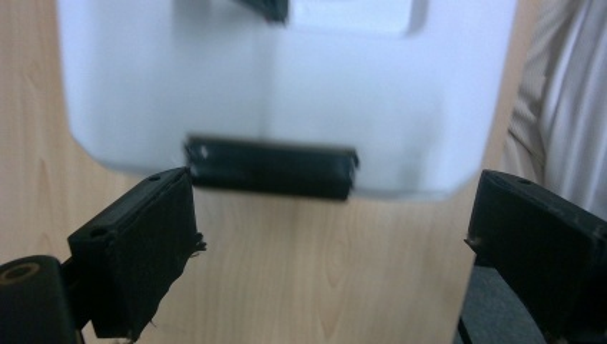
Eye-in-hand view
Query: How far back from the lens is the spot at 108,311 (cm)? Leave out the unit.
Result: 6
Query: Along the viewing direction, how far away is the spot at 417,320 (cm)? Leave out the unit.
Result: 29
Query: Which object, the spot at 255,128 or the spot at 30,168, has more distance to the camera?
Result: spot at 30,168
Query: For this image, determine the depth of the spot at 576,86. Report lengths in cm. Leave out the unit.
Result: 26
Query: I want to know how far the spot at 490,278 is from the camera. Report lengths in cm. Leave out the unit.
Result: 88
